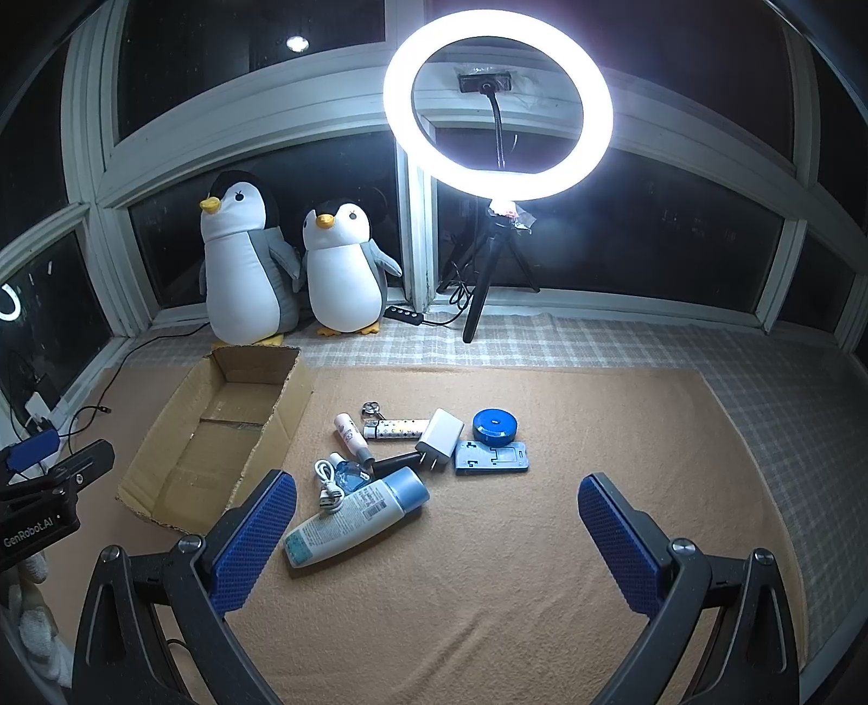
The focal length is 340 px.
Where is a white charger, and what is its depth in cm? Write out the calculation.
Location: (438, 441)
Edge pixels: (424, 466), (453, 415)
Size in pixels = sqrt((453 - 424)**2 + (466 - 415)**2) = 59 px
Actual size ~ 6.2 cm
Distance = focal length * actual size / size in pixels = 340 * 6.2 / 59 = 35.7 cm
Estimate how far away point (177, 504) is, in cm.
28.0
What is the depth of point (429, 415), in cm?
39.9
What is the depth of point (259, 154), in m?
0.426
